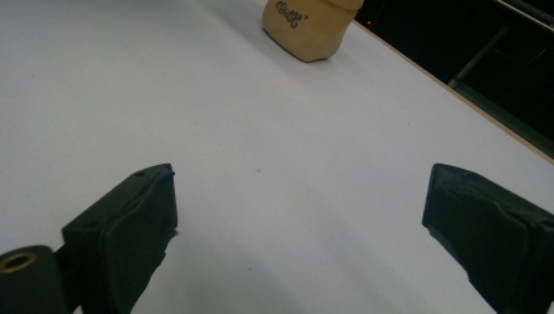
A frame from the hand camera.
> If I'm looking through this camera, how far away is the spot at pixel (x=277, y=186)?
16.1 centimetres.
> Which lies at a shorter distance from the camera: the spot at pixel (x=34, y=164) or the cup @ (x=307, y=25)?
The spot at pixel (x=34, y=164) is nearer.
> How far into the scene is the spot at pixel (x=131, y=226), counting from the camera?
Close to 6.4 centimetres.
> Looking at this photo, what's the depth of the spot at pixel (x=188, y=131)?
It's 16.5 centimetres away.
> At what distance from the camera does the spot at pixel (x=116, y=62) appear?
Looks like 18.3 centimetres.
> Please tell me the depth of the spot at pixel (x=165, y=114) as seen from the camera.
Its depth is about 16.7 centimetres.
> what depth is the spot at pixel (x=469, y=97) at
The camera is 148.8 centimetres from the spot at pixel (x=469, y=97).
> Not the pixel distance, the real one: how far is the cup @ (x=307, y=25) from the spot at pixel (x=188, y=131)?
Roughly 16.1 centimetres in a straight line.
